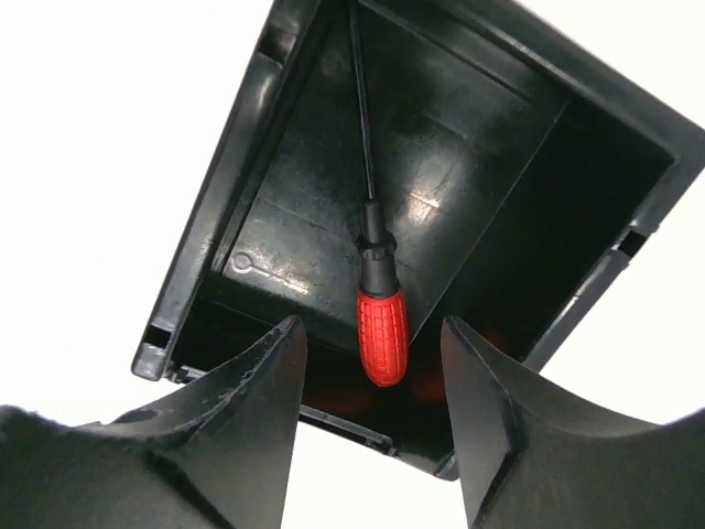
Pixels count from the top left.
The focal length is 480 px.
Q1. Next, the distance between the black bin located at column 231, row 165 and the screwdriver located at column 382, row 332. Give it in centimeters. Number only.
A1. 10.9

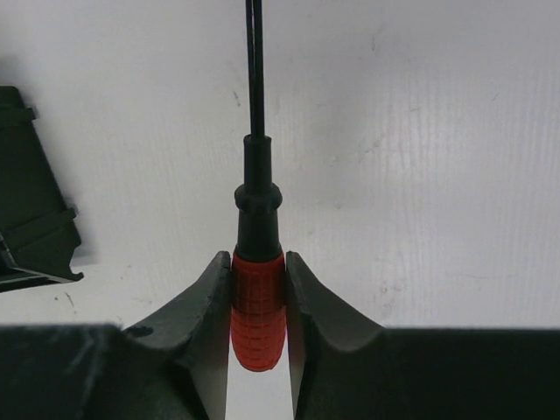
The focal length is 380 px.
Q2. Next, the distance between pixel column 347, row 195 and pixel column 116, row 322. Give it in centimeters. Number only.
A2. 25.8

